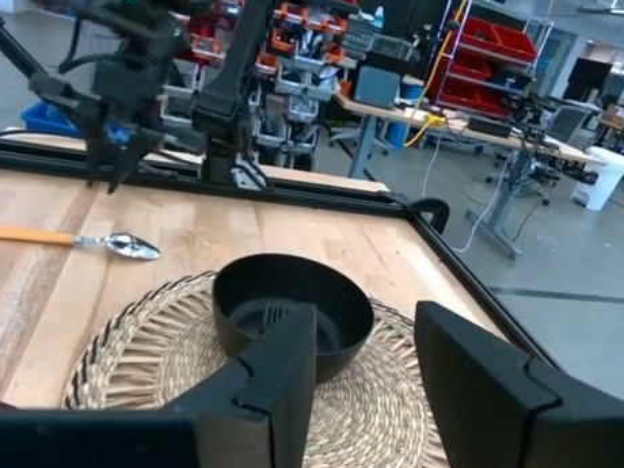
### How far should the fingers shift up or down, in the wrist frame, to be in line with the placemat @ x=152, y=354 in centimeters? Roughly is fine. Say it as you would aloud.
Down by eighteen centimetres

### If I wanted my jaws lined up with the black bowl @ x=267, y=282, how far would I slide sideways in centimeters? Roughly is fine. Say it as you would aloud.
Left by seven centimetres

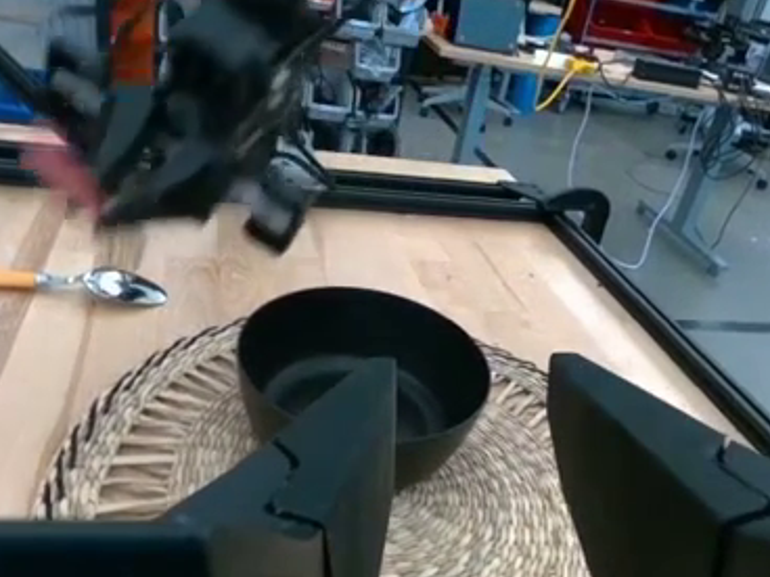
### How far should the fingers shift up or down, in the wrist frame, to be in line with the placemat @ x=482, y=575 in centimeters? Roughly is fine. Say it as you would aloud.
Down by twenty-three centimetres

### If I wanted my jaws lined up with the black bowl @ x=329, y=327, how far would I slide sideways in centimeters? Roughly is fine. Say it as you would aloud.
Left by seven centimetres

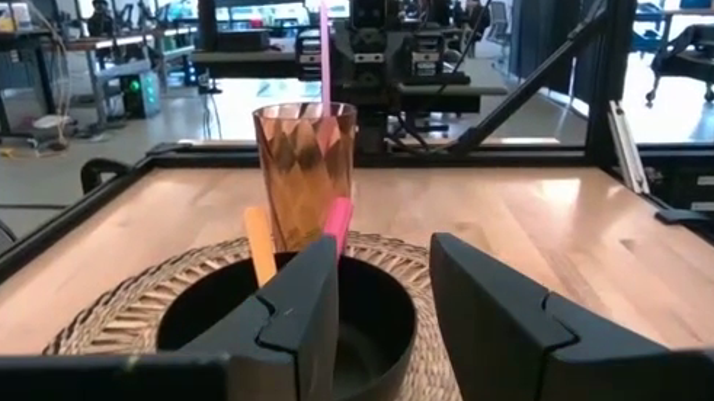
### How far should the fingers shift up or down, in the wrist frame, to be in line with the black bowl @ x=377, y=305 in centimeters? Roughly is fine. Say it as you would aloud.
Down by fifteen centimetres

